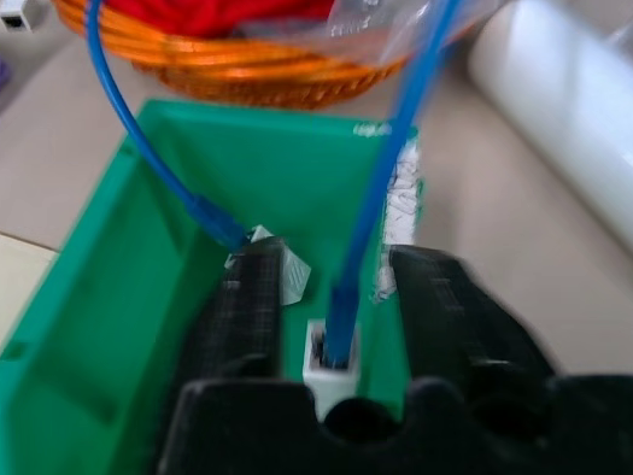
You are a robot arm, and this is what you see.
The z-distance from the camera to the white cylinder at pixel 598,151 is 9.2 in.
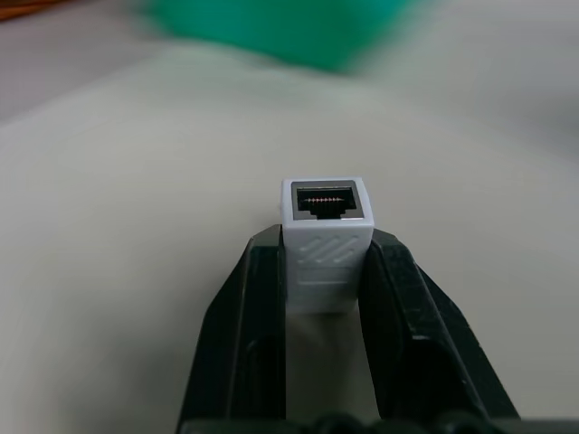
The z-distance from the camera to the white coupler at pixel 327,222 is 3.1 in.
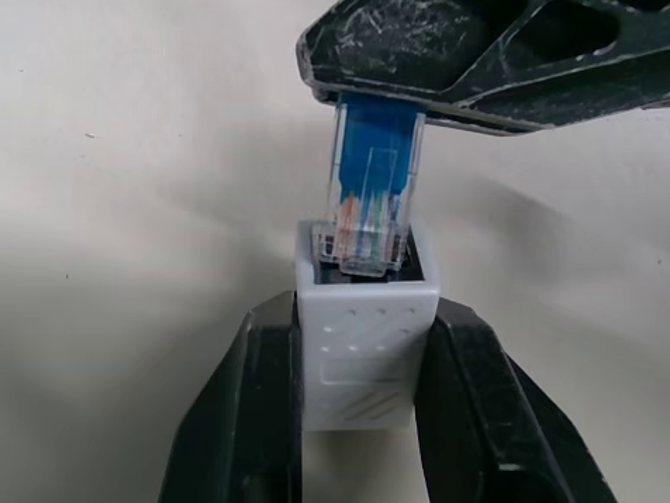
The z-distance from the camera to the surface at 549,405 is 2.7 in.
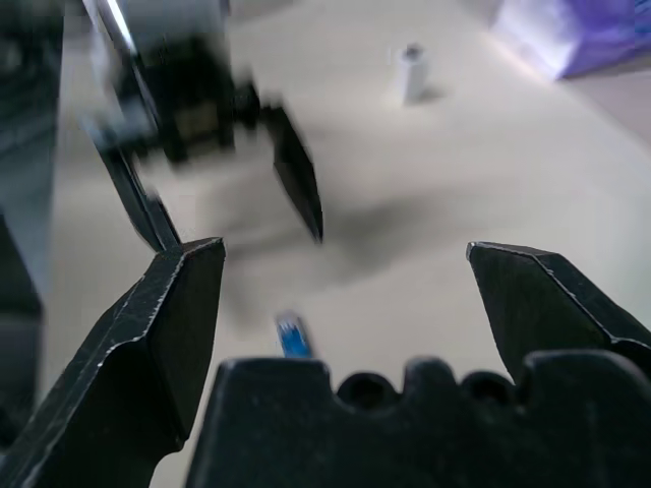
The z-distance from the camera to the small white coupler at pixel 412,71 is 12.3 in.
